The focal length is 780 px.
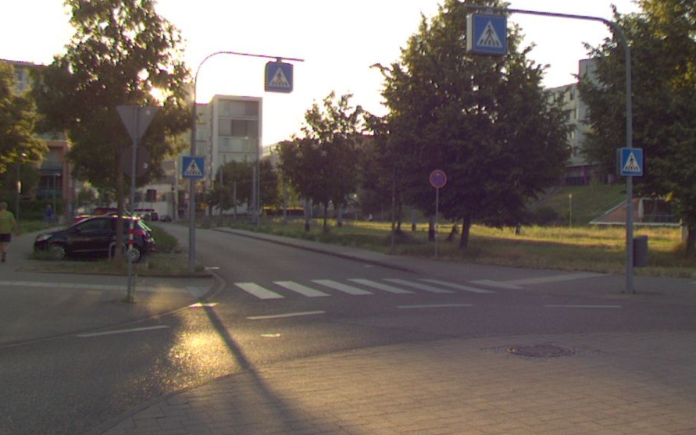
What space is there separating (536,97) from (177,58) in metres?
13.4

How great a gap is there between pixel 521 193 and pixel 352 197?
2263 centimetres

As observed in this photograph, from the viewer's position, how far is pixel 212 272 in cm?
2553

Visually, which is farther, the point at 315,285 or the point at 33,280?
the point at 315,285

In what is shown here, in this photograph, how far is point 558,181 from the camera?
29433mm

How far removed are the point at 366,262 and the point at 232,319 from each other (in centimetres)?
1598

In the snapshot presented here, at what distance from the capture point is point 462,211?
96.8 feet

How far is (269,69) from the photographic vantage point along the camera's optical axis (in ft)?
72.3

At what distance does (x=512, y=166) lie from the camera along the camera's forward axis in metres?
28.7

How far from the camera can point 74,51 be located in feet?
70.7

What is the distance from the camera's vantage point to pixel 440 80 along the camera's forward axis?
2853 cm

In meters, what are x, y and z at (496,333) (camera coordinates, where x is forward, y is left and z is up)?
(11.19, -2.16, -1.63)

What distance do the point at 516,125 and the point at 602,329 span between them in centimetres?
1764

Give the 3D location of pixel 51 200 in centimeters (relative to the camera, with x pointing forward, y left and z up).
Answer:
(7725, 2855, 163)

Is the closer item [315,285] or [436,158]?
[315,285]

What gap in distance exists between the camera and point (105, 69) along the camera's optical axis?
1977cm

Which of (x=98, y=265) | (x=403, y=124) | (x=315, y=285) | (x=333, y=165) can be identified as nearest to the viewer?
(x=315, y=285)

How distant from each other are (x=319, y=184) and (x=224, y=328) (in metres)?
32.8

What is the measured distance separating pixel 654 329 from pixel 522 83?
18294 millimetres

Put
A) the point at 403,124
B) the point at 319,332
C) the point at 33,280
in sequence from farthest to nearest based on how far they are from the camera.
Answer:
1. the point at 403,124
2. the point at 33,280
3. the point at 319,332

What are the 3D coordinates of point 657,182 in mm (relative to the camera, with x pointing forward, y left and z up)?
(26661, -10860, 1196)

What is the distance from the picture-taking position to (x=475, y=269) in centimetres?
2442

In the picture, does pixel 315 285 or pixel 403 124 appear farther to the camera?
pixel 403 124
